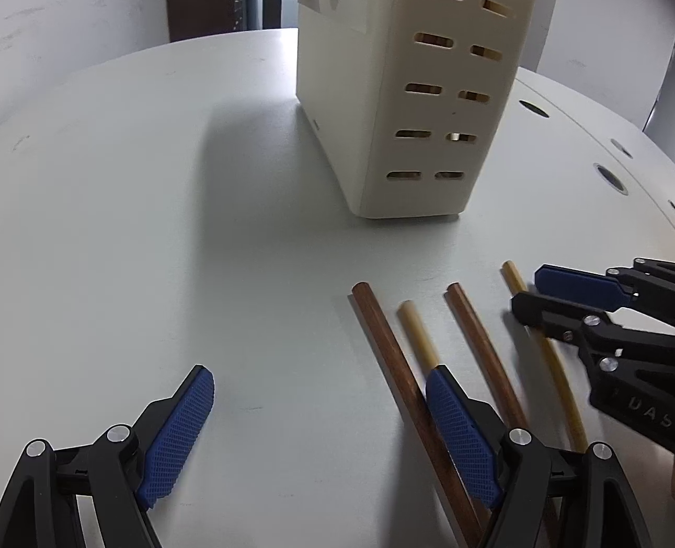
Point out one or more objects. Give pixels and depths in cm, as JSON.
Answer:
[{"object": "pale chopstick", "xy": [420, 333], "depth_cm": 12.6}, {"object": "outermost pale stick", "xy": [515, 278], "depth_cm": 15.1}, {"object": "white table", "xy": [105, 236], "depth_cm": 14.4}]

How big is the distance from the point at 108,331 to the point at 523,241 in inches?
8.97

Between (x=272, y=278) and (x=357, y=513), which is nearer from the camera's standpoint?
(x=357, y=513)

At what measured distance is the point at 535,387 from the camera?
0.380ft

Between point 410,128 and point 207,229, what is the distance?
0.108 m

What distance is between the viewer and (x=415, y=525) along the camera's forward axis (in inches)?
3.15

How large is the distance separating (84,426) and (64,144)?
0.973 ft

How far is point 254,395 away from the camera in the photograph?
105 millimetres

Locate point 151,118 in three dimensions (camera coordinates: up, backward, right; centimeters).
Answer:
(15.2, -24.3, -17.4)

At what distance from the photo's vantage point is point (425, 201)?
0.160 meters

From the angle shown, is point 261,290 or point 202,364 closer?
point 202,364

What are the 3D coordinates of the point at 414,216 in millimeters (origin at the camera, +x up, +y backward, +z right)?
(31, -167, 41)

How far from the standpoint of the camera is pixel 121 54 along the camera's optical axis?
871 mm

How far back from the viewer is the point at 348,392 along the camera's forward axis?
0.110 m

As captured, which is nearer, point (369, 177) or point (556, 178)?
point (369, 177)

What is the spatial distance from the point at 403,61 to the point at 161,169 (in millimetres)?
168

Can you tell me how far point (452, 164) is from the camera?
0.144 m

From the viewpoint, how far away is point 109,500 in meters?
0.041
